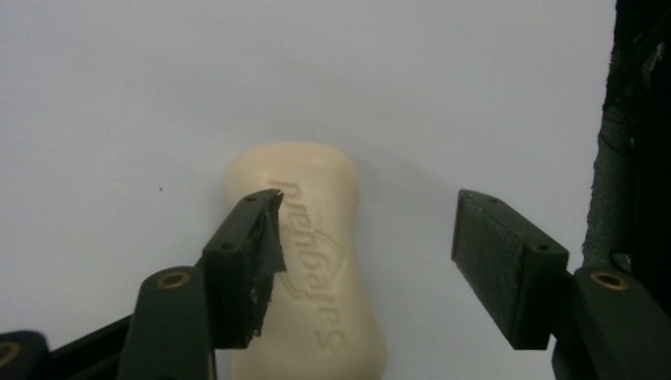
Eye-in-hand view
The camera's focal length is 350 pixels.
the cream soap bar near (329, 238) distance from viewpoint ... 0.097 m
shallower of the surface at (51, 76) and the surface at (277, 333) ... the surface at (277, 333)
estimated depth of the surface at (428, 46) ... 0.189 m
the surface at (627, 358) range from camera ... 0.048 m
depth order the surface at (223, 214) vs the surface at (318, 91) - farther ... the surface at (318, 91)
